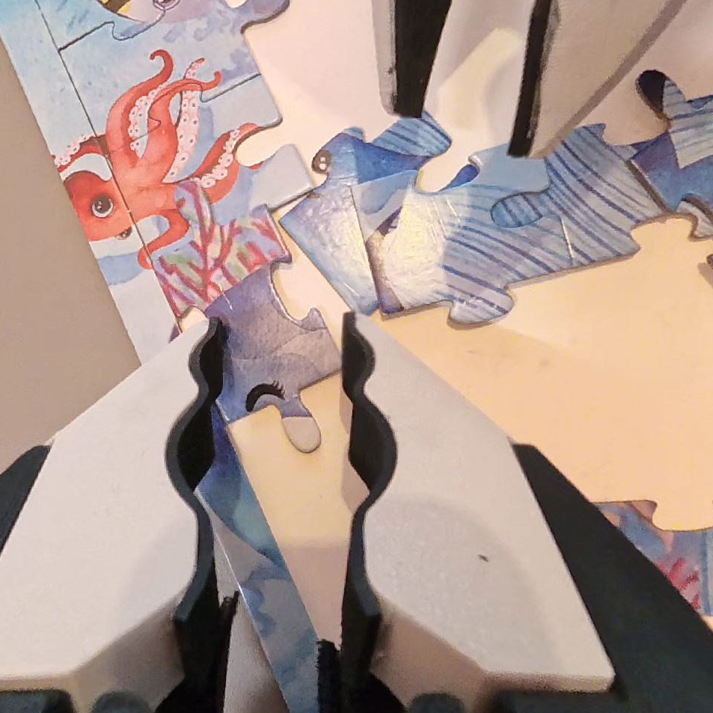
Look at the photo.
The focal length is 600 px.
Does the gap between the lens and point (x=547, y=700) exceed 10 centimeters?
Nope.

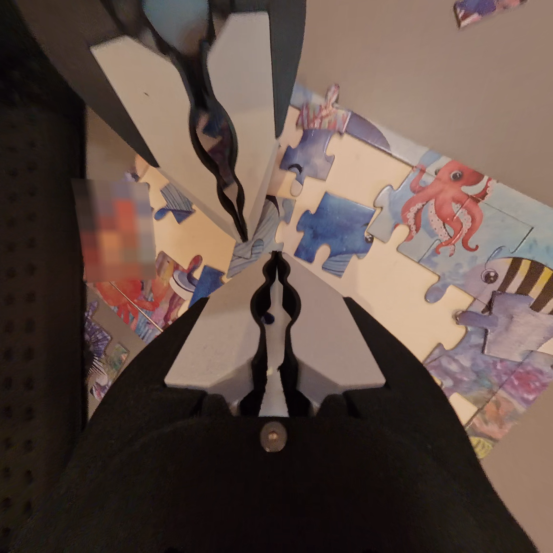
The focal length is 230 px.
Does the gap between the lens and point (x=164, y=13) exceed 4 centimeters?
Yep.

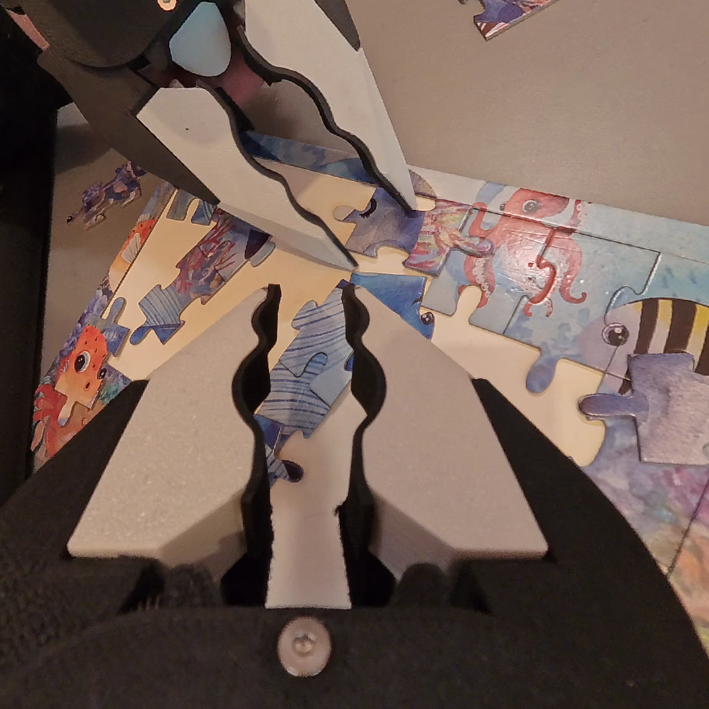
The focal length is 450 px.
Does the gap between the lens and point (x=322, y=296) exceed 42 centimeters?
Nope.

